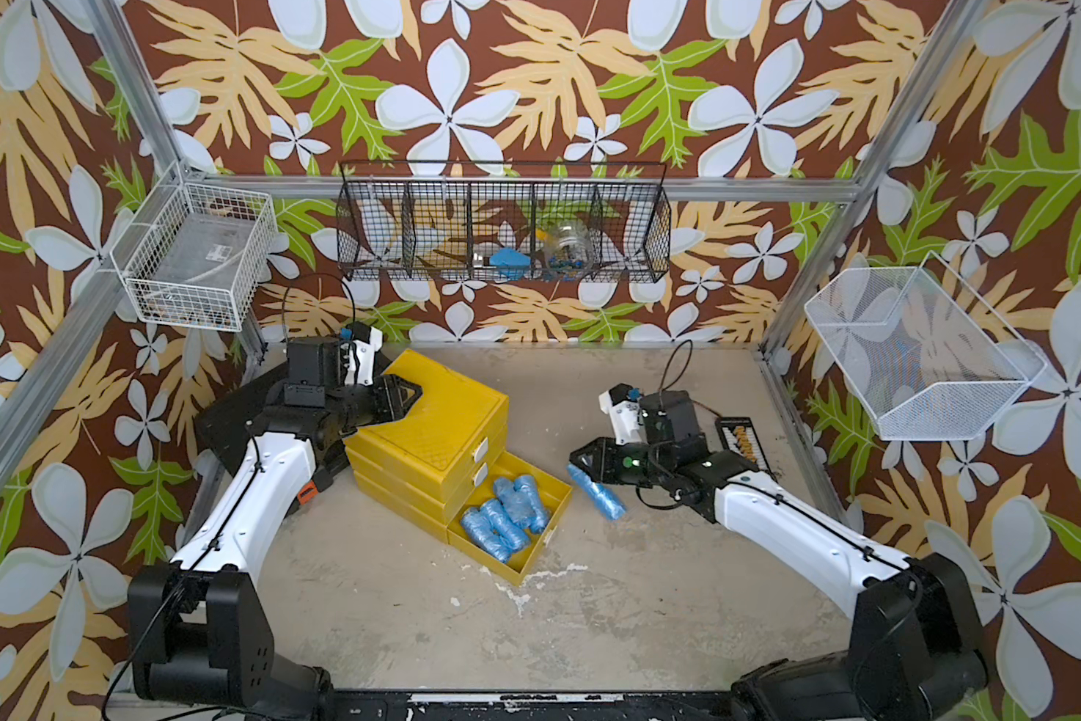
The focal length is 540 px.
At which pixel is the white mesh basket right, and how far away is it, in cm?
(882, 325), 91.3 cm
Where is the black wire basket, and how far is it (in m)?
(438, 219), 0.982 m
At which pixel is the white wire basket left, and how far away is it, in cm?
(191, 251), 87.1 cm
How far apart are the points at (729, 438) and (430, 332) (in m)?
0.677
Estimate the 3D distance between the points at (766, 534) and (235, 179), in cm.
98.7
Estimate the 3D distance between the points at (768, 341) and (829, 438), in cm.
27.9
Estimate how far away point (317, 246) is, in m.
1.065
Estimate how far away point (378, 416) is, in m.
0.753
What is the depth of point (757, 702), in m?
0.654
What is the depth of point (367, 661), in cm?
81.7
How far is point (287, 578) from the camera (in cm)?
90.4
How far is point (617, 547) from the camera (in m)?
0.936
